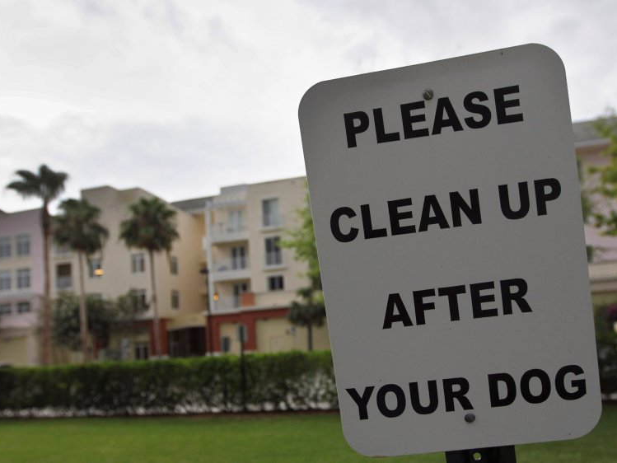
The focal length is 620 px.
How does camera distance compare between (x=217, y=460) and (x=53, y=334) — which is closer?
(x=217, y=460)

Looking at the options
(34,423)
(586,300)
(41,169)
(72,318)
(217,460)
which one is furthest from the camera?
(72,318)

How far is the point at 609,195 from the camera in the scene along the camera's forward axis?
1727 cm

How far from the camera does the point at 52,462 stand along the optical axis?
1231cm

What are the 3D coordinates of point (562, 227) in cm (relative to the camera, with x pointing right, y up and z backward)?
(51, 1, -126)

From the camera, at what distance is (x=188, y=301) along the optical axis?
167ft

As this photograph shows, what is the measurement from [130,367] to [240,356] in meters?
4.76

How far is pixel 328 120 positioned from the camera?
4.41ft

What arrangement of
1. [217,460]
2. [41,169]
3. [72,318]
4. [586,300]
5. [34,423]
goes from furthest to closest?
[72,318] > [41,169] > [34,423] > [217,460] > [586,300]

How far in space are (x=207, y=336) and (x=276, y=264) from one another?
8551mm

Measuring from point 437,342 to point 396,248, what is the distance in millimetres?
204

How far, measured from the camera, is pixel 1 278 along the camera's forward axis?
164 feet

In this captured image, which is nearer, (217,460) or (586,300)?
(586,300)

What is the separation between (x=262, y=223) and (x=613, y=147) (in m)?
29.2

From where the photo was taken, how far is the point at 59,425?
2014 centimetres

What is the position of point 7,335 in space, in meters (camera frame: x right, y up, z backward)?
(-23.28, -8.07, -48.27)

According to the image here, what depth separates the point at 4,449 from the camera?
587 inches

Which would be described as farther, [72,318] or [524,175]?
[72,318]

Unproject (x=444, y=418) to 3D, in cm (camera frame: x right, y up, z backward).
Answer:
(27, -37, -124)

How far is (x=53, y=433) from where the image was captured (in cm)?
1770

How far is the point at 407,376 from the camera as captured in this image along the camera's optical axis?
4.09 feet

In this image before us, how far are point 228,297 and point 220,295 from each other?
132cm

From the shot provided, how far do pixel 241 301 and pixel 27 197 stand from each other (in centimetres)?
1480
